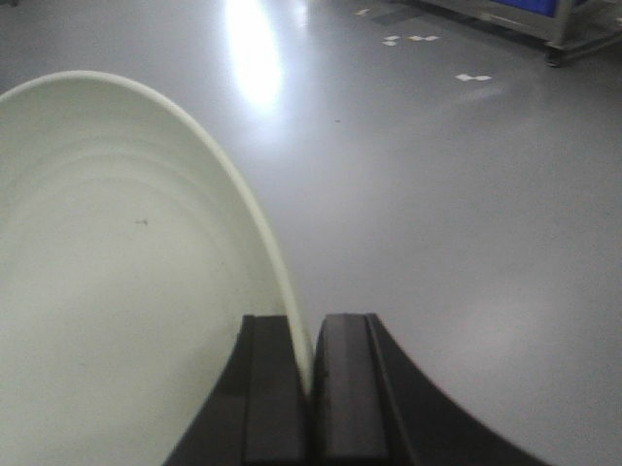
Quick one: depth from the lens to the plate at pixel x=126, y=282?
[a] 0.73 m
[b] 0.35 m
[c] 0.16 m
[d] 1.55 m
[c]
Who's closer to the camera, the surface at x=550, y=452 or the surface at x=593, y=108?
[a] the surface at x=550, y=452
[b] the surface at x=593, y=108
[a]
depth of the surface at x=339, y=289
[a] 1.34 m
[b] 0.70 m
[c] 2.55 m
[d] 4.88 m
[a]
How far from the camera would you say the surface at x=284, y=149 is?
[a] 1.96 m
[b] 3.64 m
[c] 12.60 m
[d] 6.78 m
[a]
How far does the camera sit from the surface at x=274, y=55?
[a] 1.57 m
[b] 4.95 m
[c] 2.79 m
[c]
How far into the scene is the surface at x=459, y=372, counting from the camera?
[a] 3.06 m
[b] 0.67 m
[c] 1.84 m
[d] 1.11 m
[d]
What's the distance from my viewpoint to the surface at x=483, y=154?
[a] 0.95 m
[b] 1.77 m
[b]
